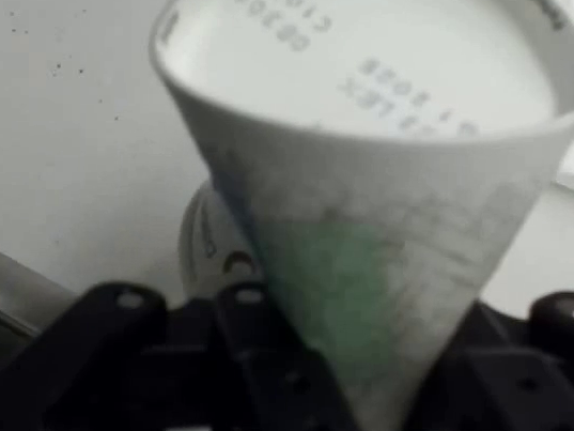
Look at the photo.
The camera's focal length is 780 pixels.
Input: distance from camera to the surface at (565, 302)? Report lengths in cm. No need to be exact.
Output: Around 13 cm.
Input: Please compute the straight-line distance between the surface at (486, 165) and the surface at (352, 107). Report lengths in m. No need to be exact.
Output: Approximately 0.02 m.
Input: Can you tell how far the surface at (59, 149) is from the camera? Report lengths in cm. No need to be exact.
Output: That's 26 cm.
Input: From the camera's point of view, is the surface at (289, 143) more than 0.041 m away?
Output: yep
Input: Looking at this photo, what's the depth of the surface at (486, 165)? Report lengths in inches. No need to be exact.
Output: I'd say 4 in.
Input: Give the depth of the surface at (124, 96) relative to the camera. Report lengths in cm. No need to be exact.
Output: Somewhere near 28 cm.
